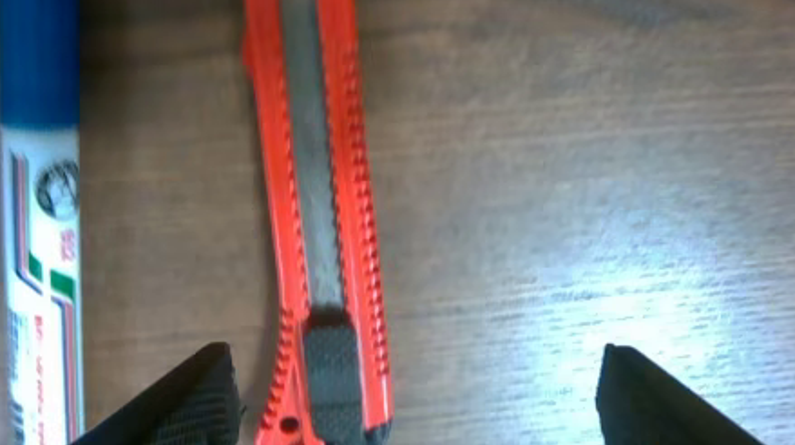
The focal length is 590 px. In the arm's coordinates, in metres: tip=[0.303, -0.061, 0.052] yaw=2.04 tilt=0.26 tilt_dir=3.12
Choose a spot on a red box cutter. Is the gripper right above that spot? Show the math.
Red box cutter: at (325, 429)
Going straight down, the gripper lands at: (394, 244)
Error right in the image ≈ -0.019 m
Error up in the image ≈ -0.049 m
Image right, in the arm's axes = (cos(yaw), sin(yaw)) = (cos(2.04), sin(2.04)) = (-0.452, 0.892)
Image up, in the arm's axes = (-sin(yaw), cos(yaw)) = (-0.892, -0.452)
Move = error right × image right + error up × image up = -0.019 × (-0.452, 0.892) + (-0.049) × (-0.892, -0.452) = (0.052, 0.005) m
Goal = tip + move = (0.303, -0.061) + (0.052, 0.005) = (0.355, -0.056) m
Length of the move = √(0.052² + 0.005²) = 0.052 m
Lined up (within 0.02 m)? 0.052 ≥ 0.02, so no
